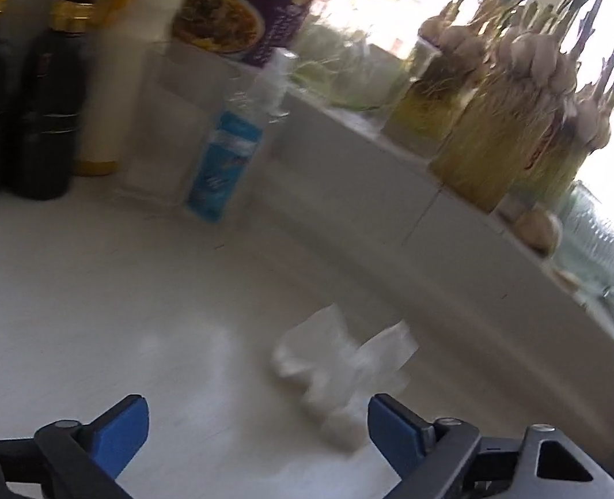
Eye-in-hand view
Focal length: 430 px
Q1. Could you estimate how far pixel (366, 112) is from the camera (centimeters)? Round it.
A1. Its depth is about 29 cm.

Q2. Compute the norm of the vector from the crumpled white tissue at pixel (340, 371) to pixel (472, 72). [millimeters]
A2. It's about 226 mm.

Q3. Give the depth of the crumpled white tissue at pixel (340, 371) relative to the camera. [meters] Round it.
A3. 0.20 m, roughly.

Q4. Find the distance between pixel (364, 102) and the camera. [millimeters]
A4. 292 mm.

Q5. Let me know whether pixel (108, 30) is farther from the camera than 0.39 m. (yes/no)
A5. no

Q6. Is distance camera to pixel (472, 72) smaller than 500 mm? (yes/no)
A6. yes

